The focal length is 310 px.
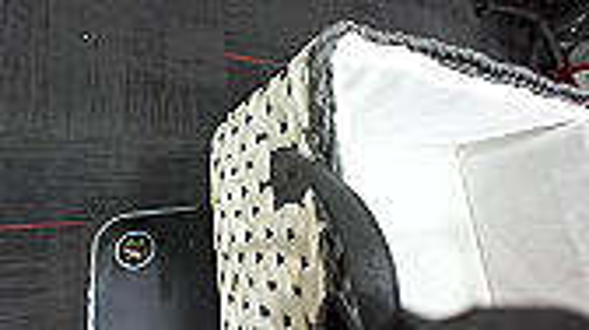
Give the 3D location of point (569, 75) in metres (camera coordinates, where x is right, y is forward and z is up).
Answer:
(1.582, 1.766, 0.557)

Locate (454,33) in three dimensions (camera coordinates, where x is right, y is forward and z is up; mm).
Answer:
(773, 1477, 664)

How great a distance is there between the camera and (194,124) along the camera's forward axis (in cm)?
80.4

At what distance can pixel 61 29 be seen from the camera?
69.5 cm

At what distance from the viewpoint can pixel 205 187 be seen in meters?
0.787

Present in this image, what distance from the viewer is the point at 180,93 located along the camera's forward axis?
80.1cm

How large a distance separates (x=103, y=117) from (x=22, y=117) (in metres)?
0.142

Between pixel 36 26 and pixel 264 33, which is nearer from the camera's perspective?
pixel 36 26

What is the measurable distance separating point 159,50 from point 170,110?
158 mm

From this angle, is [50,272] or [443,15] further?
[443,15]

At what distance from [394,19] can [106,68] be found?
3.548 feet

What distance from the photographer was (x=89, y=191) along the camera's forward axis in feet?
2.193

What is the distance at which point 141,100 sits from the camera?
29.60 inches

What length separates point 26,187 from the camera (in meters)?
0.617

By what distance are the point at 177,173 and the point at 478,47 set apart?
62.26 inches

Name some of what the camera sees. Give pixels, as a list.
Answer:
- cream dotted basket [264, 229]

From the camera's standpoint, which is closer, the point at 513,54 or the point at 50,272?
the point at 50,272

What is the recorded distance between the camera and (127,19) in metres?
0.771
